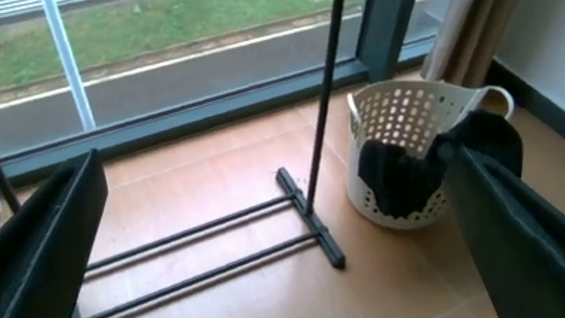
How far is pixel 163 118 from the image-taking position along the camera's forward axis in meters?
1.637

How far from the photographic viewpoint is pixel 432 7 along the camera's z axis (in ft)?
6.498

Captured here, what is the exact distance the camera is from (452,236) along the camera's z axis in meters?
1.478

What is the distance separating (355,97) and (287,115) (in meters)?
0.465

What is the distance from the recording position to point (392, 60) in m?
1.851

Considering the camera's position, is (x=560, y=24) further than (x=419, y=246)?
Yes

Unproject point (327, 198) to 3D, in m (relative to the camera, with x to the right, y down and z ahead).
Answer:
(0.140, 0.129, 1.543)

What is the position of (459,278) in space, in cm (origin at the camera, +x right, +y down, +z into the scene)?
(51.0, 35.1, 138.3)

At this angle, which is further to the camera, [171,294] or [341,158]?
[341,158]

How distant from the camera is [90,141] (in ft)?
5.012

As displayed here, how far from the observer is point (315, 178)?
132.1cm

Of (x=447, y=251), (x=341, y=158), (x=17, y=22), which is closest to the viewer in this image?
(x=17, y=22)

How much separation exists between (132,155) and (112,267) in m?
0.444

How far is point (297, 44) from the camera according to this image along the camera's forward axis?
5.869 ft

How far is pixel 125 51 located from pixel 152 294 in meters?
0.753

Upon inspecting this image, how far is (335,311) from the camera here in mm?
1276

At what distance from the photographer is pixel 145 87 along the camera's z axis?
61.80 inches

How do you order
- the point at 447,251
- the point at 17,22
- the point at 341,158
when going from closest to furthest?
1. the point at 17,22
2. the point at 447,251
3. the point at 341,158

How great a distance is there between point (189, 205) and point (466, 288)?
2.830 ft

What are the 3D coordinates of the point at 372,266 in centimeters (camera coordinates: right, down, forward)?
(26.0, 31.7, 138.4)

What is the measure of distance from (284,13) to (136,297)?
1.068 meters

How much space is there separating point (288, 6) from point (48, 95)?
0.853 m
